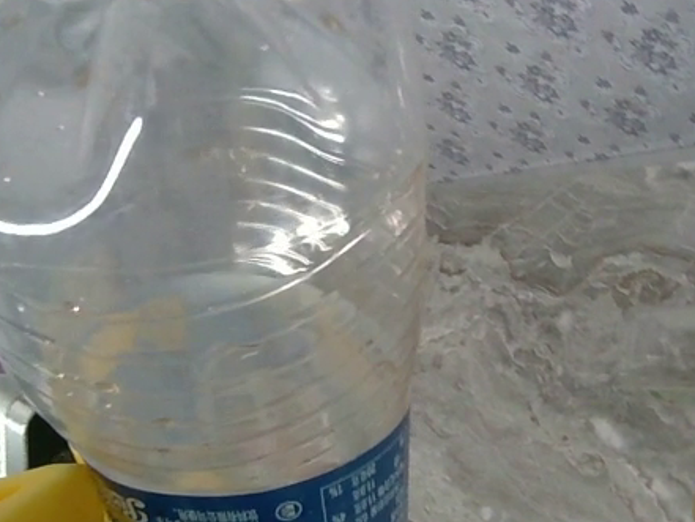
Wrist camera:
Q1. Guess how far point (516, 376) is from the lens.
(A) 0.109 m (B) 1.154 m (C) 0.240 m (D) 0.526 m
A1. (D) 0.526 m

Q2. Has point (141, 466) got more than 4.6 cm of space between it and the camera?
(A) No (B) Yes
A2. (B) Yes

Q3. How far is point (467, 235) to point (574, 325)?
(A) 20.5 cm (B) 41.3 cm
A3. (A) 20.5 cm

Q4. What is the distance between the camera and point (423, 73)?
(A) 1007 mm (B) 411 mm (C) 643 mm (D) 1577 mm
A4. (C) 643 mm

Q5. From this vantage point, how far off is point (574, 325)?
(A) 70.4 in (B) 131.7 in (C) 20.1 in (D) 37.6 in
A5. (C) 20.1 in

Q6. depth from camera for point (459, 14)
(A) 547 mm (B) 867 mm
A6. (A) 547 mm

